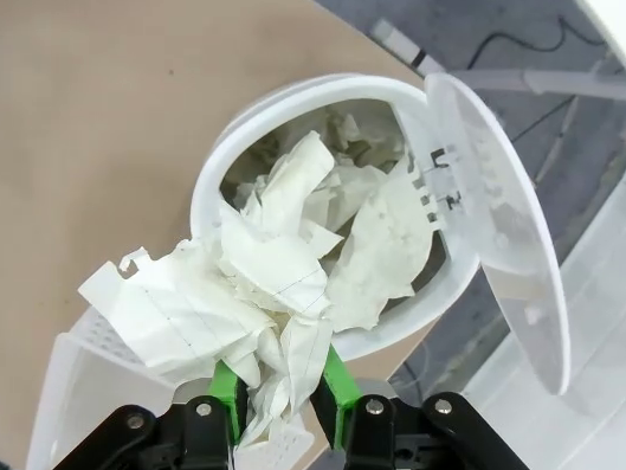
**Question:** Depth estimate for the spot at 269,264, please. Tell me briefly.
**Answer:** Its depth is about 12.9 centimetres.

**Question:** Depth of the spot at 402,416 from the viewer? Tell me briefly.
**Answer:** Around 10.5 centimetres.

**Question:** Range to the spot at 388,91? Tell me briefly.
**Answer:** Maybe 17.8 centimetres.

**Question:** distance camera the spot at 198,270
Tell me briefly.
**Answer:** 13.2 centimetres from the camera.

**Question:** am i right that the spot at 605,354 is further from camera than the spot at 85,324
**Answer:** yes

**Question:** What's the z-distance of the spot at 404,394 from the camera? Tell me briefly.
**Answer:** About 156.3 centimetres from the camera.

